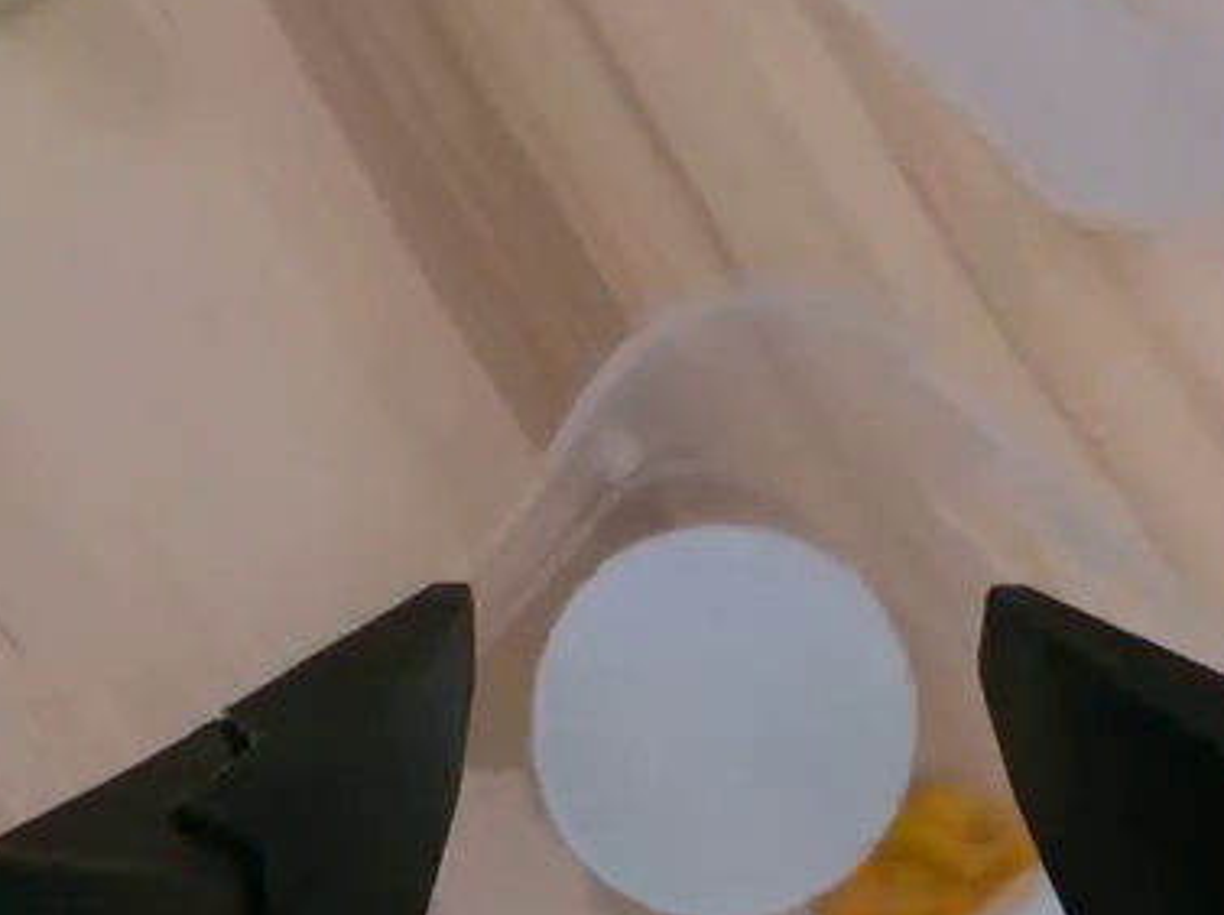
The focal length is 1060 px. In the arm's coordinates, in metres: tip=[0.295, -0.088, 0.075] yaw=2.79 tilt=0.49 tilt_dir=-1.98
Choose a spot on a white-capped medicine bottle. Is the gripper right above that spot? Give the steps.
White-capped medicine bottle: pixel (722, 721)
Spot straight below the gripper: (736, 620)
Error right in the image ≈ -0.001 m
Error up in the image ≈ -0.011 m
Image right, in the arm's axes = (cos(yaw), sin(yaw)) = (cos(2.79), sin(2.79)) = (-0.939, 0.344)
Image up, in the arm's axes = (-sin(yaw), cos(yaw)) = (-0.344, -0.939)
Move = error right · image right + error up · image up = -0.001 · (-0.939, 0.344) + (-0.011) · (-0.344, -0.939) = (0.005, 0.010) m
Target = tip + move = (0.295, -0.088) + (0.005, 0.010) = (0.300, -0.078) m
Length of the move = √(0.005² + 0.010²) = 0.011 m
Lined up (within 0.02 m)? 0.011 < 0.02, so yes
